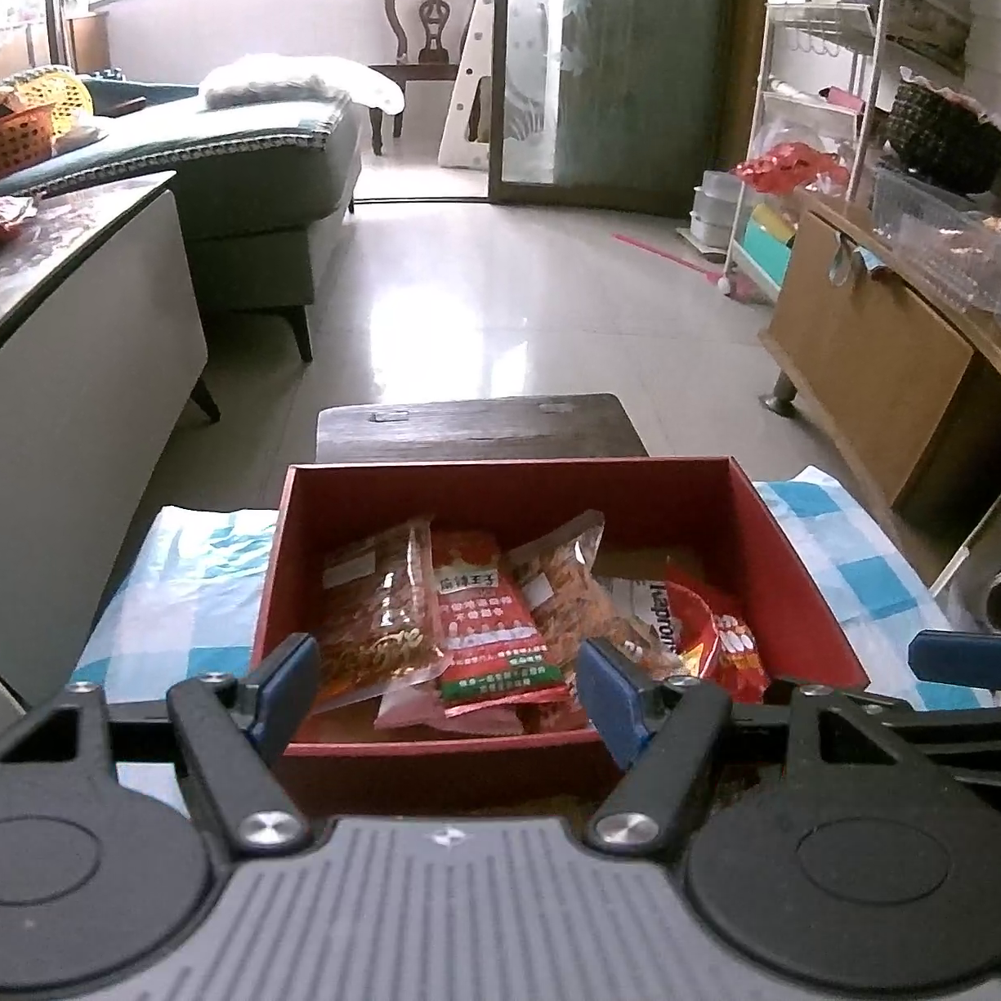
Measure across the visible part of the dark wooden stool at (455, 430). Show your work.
True span ~ 26.8 cm
Endpoints: (317, 434), (632, 425)
Span in the image = sqrt((632 - 317)**2 + (434 - 425)**2) = 315 px
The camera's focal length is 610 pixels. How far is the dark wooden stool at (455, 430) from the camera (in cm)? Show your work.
Distance from the camera = focal length * true span / span in the image = 610 * 26.8 / 315 = 51.9 cm
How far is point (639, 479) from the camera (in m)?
0.361
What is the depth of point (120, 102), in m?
1.191
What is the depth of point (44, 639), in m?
0.424
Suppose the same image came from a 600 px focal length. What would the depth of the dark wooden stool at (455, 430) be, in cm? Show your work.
Distance from the camera = focal length * true span / span in the image = 600 * 26.8 / 315 = 51.0 cm
